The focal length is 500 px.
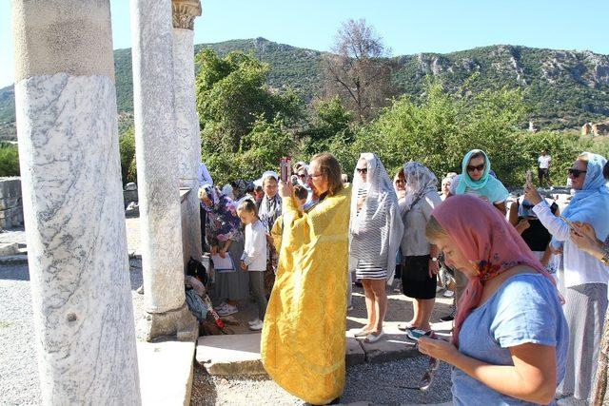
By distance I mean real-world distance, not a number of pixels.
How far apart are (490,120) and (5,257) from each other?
13405 millimetres

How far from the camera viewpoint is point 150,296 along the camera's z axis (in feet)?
14.5

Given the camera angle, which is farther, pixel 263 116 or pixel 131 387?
pixel 263 116

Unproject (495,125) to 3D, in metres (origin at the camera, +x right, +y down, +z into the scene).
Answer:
(5.92, -2.42, 15.38)

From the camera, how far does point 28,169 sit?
1.82 m

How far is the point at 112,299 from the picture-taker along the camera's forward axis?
1.96 meters

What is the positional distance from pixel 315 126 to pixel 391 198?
18960 millimetres

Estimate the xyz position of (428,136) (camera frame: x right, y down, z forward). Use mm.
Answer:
(3904, -2094, 15586)

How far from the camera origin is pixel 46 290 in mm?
1855

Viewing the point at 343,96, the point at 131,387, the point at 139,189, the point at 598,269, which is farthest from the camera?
the point at 343,96

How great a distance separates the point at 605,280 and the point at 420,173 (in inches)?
71.2

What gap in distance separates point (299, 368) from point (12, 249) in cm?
804

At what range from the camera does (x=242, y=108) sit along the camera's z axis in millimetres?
21344

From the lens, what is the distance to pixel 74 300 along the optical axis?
1.86 metres

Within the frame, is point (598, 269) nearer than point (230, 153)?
Yes

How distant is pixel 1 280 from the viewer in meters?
7.74

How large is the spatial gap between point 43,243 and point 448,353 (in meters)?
1.51

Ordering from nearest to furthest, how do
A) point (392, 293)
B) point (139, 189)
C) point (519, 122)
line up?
point (139, 189) < point (392, 293) < point (519, 122)

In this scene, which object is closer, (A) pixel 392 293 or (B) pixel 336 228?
(B) pixel 336 228

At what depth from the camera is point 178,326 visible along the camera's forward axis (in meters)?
4.51

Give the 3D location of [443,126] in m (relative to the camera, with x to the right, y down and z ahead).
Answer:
(4.34, -2.37, 15.45)

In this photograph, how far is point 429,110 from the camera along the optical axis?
15.9 meters

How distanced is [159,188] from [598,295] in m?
3.46
